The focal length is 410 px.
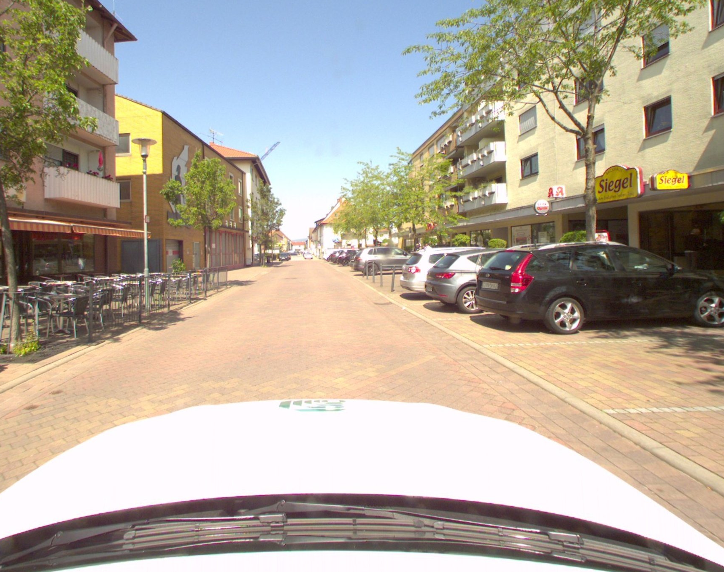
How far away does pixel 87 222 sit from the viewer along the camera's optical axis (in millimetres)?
15257

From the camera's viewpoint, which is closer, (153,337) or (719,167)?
(153,337)

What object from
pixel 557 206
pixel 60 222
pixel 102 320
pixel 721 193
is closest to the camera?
pixel 102 320

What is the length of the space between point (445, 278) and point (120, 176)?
21.6m

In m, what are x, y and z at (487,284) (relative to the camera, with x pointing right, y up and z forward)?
(2.26, 0.07, 8.05)

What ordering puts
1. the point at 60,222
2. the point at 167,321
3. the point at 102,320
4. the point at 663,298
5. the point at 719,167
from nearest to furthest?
the point at 663,298 → the point at 102,320 → the point at 167,321 → the point at 719,167 → the point at 60,222

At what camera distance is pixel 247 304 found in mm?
12119

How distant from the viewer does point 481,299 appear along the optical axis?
8.10 metres

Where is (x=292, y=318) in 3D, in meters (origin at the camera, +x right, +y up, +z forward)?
(-1.66, -0.73, 9.37)

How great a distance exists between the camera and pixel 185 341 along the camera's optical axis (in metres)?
6.96

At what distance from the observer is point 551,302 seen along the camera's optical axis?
24.2 feet

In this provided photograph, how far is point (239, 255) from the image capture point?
40.2 m

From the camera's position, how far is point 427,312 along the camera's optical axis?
33.4ft

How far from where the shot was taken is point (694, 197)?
50.0ft

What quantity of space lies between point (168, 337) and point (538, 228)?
23503mm

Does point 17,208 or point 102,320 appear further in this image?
point 17,208

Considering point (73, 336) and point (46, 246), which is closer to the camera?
point (73, 336)

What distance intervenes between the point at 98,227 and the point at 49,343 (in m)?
8.70

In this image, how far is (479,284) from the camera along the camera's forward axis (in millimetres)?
8295

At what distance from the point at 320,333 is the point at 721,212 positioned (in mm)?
9404

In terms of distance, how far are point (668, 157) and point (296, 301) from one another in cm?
1437

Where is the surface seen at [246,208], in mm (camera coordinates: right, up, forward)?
(-12746, 8272, 42662)

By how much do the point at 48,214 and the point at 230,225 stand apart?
80.9 feet
